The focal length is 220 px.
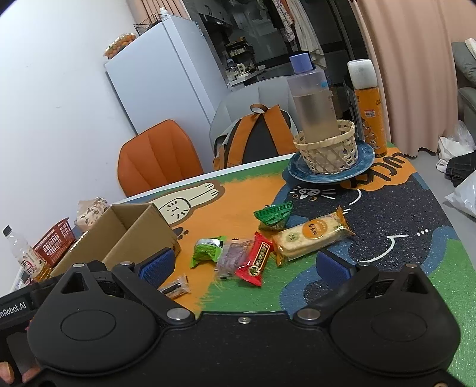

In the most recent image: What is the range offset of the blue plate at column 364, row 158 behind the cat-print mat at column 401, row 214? From the camera, the blue plate at column 364, row 158 is more distant than the cat-print mat at column 401, row 214 by 0.090 m.
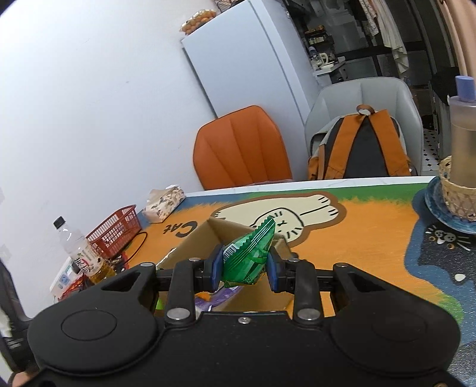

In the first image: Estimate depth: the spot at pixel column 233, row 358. Looking through the camera, the spot at pixel column 233, row 358 is about 0.041 m away.
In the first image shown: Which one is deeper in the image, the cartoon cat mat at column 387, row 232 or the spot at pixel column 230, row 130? Of the two, the spot at pixel column 230, row 130 and the cartoon cat mat at column 387, row 232, the farther is the spot at pixel column 230, row 130.
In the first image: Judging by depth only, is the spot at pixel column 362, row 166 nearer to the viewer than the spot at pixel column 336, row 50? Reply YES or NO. YES
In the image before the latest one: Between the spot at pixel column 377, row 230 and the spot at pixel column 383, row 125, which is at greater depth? Given the spot at pixel column 377, row 230 and the spot at pixel column 383, row 125, the farther one from the lens is the spot at pixel column 383, row 125.
